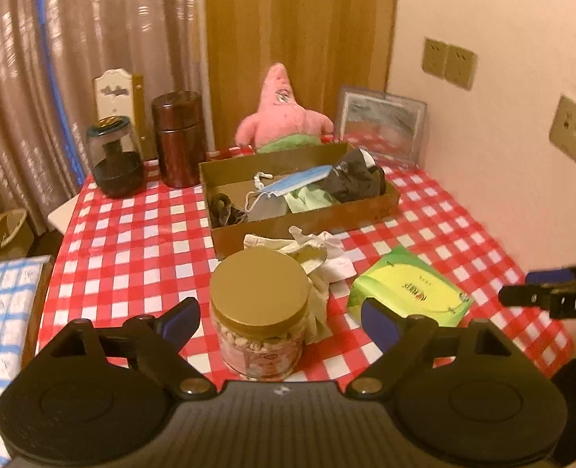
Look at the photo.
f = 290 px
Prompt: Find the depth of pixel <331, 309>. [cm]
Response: 39.4 centimetres

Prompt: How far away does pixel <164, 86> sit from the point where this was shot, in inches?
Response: 49.7 inches

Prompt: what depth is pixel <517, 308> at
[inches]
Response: 14.8 inches

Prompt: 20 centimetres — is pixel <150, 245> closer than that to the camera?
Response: No

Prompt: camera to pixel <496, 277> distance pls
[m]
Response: 0.430 metres

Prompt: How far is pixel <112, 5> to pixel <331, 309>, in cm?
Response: 157.7 centimetres

